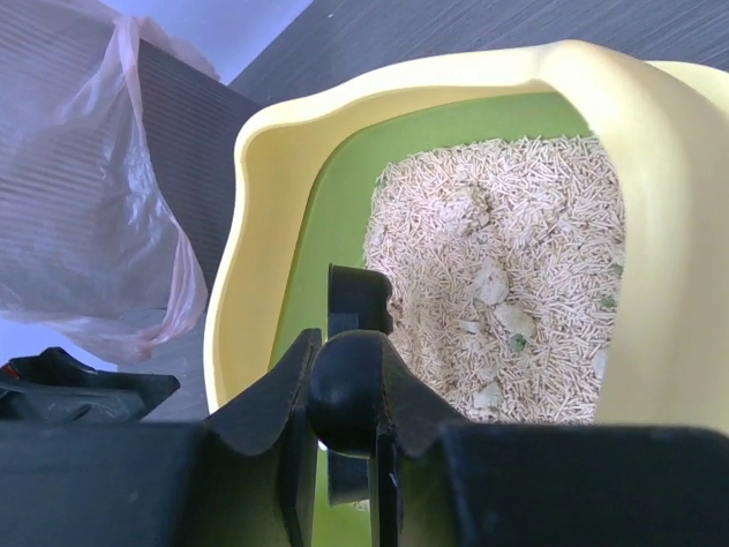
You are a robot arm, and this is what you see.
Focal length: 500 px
What distance separates the spot at pixel column 638, row 276 from the camera in millimetres? Use a full sentence.
Relative to the camera, the spot at pixel column 638, row 276 sits at a depth of 138 mm.
Is the spot at pixel column 246, row 159 farther from the camera than the spot at pixel column 279, row 433, or is it the other way around? Use a full sentence.
Of the spot at pixel column 246, row 159 and the spot at pixel column 279, row 433, the one farther from the camera is the spot at pixel column 246, row 159.
Is the spot at pixel column 44, row 375 out past 300 mm from the camera? (Y/N)
Y
